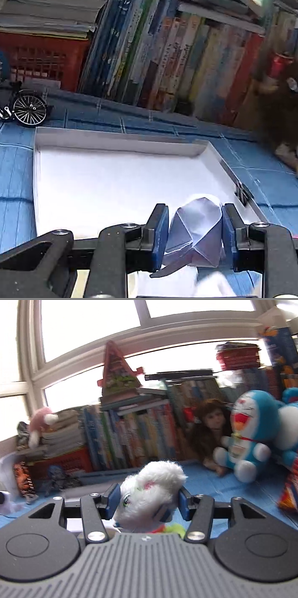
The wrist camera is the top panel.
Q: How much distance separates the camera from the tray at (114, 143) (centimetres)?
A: 49.8 centimetres
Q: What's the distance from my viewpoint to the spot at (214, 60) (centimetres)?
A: 66.5 centimetres
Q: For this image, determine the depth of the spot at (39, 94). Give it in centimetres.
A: 54.9 centimetres
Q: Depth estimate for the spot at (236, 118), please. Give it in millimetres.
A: 721 millimetres
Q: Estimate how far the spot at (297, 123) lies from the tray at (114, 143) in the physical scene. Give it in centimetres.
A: 40.1 centimetres
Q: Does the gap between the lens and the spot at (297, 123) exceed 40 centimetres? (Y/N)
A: Y
